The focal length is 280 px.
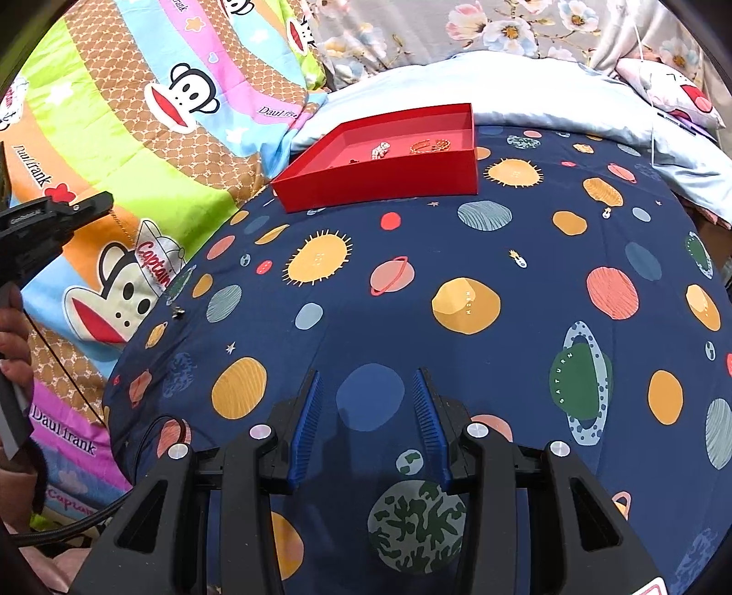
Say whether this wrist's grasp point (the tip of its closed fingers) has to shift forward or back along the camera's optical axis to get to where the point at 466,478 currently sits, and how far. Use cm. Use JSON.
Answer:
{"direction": "back", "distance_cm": 6.6}

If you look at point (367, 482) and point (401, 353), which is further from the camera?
point (401, 353)

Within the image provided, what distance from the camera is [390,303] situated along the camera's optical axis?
20.3 centimetres

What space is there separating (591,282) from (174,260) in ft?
1.697

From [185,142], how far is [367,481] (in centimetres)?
64.0

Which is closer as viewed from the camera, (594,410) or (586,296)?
(594,410)

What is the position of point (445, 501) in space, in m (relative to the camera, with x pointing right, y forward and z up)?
(0.038, 0.112, -0.095)

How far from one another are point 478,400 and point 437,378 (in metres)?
0.027

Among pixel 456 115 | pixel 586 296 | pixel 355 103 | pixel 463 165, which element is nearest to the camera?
pixel 586 296

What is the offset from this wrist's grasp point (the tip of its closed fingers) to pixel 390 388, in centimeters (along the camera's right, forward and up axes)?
(1.2, 3.2, -1.1)

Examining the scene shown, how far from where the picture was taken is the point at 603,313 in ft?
0.458

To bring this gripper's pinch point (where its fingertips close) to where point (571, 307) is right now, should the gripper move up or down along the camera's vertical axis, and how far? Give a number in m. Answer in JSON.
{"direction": "up", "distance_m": 0.037}

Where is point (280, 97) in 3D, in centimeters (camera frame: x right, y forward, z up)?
(-24.2, 60.2, 58.5)

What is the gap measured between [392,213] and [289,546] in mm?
283

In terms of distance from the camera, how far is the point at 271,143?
0.495 meters

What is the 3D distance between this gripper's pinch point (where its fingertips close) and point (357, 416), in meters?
0.039

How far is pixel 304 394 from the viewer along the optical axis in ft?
0.331

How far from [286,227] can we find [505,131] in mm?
370

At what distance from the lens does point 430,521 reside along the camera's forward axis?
10.7cm

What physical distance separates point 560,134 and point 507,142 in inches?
4.70

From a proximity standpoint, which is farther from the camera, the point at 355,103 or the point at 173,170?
the point at 355,103

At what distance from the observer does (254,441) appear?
0.071 m

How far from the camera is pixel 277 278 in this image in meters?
0.265

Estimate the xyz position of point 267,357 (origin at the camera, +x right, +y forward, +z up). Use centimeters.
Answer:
(-7.6, 20.5, -3.8)

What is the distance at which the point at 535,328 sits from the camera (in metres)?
0.153

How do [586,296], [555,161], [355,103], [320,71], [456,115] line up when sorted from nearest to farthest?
[586,296] < [555,161] < [456,115] < [355,103] < [320,71]

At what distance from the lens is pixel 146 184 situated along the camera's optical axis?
0.333 metres
